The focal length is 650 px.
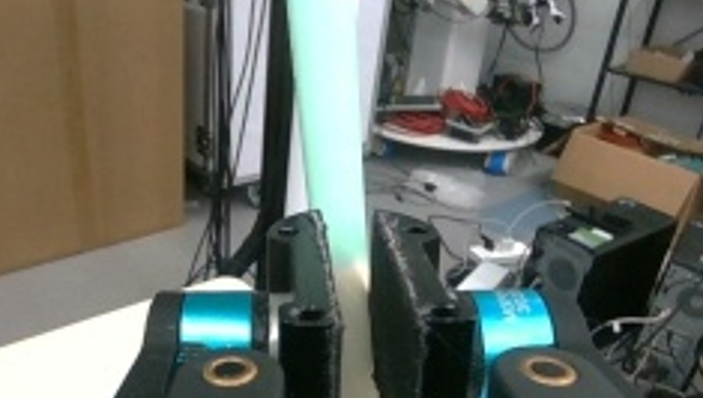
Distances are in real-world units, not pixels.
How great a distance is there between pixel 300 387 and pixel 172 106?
210.9cm

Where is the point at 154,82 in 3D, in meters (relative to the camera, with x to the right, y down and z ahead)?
(-0.618, -0.364, 2.002)

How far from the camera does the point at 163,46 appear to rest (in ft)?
6.505

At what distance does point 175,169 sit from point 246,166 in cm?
31.4

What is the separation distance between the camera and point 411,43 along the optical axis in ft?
10.479

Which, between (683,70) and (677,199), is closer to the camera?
(677,199)

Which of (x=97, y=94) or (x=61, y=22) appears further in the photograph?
(x=97, y=94)

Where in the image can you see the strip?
(318, 67)

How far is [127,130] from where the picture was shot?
198.7 cm

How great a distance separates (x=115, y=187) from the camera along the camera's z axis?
2.024m

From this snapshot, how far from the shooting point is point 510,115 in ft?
10.285

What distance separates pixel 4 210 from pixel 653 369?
179.7 cm

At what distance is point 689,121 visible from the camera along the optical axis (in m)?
2.958

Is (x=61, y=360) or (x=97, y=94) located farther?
(x=97, y=94)

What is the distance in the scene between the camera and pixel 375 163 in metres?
2.967

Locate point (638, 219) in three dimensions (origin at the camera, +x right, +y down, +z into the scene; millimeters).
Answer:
(733, 58, 1761)

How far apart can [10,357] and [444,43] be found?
8.890 ft

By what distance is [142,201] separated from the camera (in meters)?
2.120
